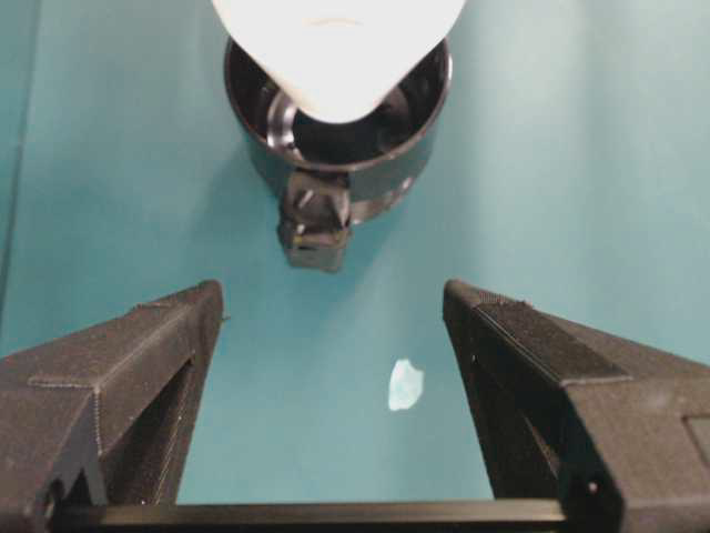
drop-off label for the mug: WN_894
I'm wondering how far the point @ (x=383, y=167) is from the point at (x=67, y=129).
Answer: 14.5 cm
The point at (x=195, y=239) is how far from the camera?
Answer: 27.1 cm
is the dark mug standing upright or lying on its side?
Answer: it's standing upright, with its opening facing up.
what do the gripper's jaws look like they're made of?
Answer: they look like dark plastic with a fine ridged texture, maybe 3d printed.
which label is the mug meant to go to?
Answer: the mug is meant to go to WN_894.
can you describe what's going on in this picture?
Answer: a shiny dark mug sits on a teal surface with its handle pointing toward the gripper, and a white rounded shape covers part of its opening. two dark jaws reach in from the bottom corners, and there's a small pale patch on the surface between them.
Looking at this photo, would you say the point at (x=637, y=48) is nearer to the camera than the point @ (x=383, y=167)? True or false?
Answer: False
